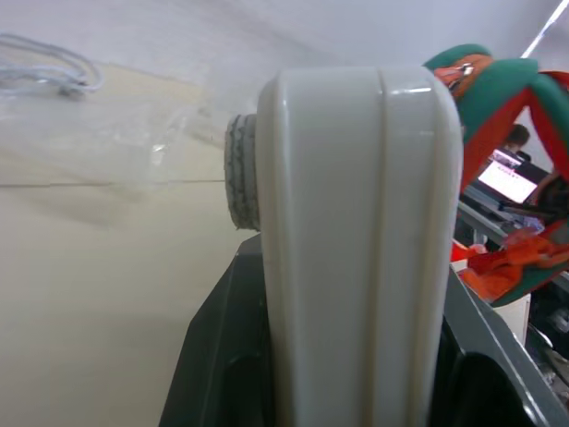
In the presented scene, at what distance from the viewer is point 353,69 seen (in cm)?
6.2

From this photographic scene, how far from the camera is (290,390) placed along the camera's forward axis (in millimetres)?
59

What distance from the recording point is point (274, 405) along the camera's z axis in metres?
0.061

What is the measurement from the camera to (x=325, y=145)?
57mm

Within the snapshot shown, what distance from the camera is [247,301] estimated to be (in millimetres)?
64

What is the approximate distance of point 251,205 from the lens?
0.064 meters

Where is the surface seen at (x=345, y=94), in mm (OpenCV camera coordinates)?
(10, -19, 58)

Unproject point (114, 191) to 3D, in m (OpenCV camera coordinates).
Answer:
(-0.153, -0.020, 0.328)

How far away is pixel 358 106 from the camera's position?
57 millimetres

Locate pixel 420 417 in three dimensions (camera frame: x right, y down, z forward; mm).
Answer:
(23, 35, 61)

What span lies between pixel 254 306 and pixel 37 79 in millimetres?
460

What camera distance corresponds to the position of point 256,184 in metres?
0.062

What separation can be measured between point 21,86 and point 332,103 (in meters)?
0.440

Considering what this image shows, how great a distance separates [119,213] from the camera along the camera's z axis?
1.022ft
